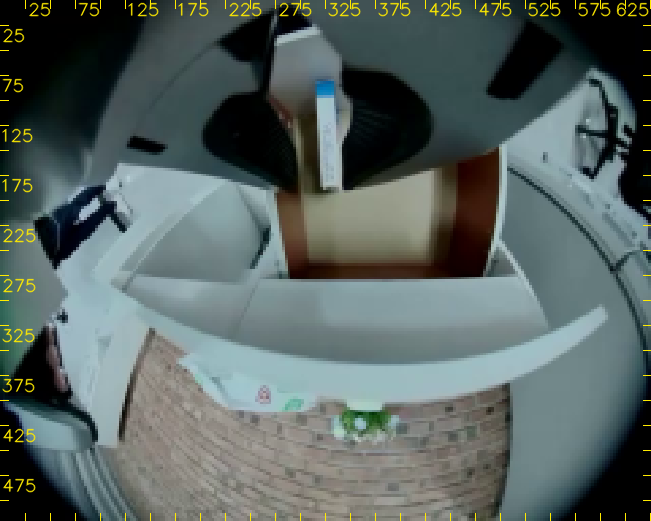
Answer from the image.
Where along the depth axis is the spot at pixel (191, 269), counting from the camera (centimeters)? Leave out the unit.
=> 48.9
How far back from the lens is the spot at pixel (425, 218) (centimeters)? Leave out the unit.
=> 24.7
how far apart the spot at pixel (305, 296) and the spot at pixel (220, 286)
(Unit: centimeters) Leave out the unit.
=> 12.7
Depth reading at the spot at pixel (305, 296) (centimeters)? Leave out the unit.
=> 14.2
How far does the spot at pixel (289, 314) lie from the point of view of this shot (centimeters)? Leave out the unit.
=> 12.8
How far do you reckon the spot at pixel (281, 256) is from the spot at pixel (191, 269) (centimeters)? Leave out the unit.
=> 54.2
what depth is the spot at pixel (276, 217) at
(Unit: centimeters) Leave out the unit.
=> 18.3
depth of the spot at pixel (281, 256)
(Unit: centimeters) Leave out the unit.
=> 20.4
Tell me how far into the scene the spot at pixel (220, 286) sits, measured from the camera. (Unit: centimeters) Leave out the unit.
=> 18.0
